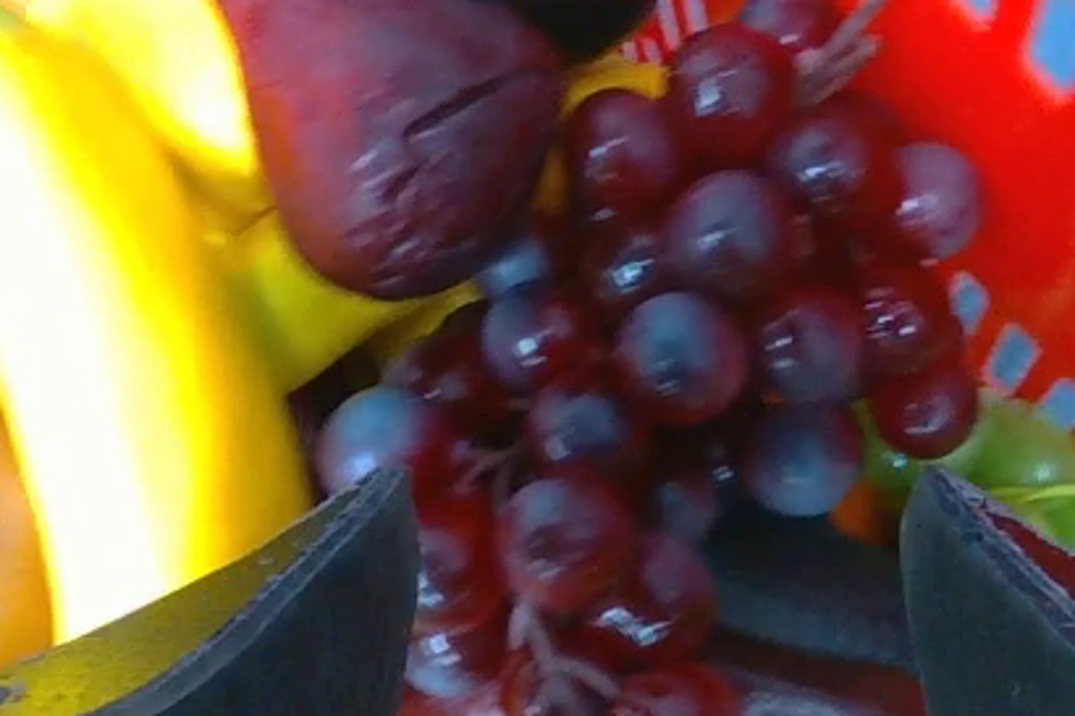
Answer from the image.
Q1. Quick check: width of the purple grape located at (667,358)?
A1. 21 millimetres

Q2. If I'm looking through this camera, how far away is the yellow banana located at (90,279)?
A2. 168 millimetres

